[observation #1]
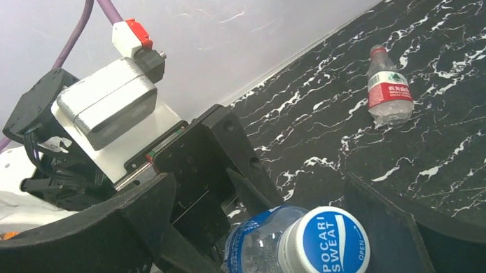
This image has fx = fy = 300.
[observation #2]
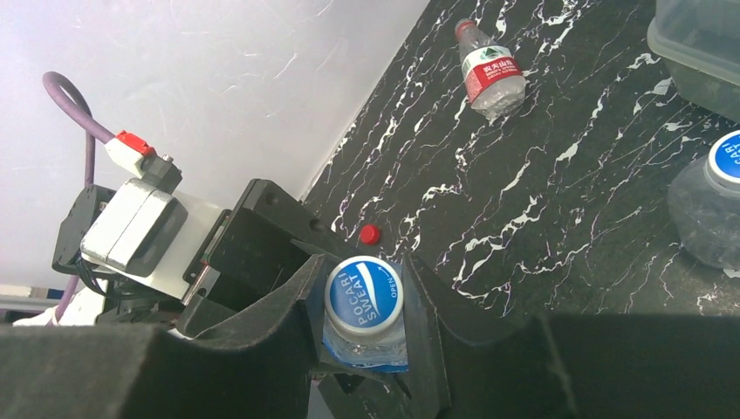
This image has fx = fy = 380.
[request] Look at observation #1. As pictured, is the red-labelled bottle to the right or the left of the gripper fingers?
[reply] right
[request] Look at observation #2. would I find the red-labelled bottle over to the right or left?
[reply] right
